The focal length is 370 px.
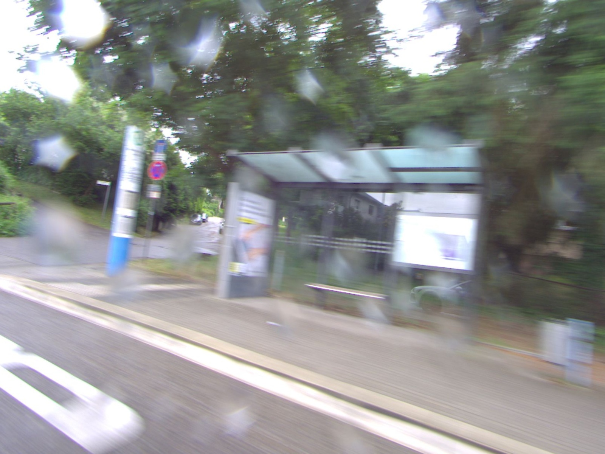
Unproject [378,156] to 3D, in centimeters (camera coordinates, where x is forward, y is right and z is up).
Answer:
(616, 126, 112)

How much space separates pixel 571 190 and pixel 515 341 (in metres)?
5.82

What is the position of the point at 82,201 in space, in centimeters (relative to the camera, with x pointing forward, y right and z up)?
(2473, -1436, 156)

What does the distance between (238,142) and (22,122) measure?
20168 mm

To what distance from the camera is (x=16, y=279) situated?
669 centimetres

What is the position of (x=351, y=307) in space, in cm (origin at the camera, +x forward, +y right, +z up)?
(838, 112, -175)

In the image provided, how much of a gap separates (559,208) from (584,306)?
3.78 m

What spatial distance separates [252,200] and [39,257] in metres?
6.82

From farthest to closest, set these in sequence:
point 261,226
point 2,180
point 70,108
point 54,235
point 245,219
point 70,108 → point 2,180 → point 54,235 → point 261,226 → point 245,219

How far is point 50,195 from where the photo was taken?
26.1 metres

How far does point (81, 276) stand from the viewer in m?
8.20

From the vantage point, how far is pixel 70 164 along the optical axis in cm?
2342

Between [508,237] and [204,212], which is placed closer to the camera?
[508,237]

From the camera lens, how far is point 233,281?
300 inches

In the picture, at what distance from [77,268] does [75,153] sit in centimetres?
1726

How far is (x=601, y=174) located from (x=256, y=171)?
6.00 m

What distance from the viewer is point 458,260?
6704 millimetres

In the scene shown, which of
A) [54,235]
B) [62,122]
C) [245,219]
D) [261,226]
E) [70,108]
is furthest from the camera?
[70,108]

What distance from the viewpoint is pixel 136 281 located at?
834 cm

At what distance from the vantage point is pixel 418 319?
7967 millimetres

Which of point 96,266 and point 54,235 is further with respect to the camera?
point 54,235

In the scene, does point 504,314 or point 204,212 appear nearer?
point 504,314

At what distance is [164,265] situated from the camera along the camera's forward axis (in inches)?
436
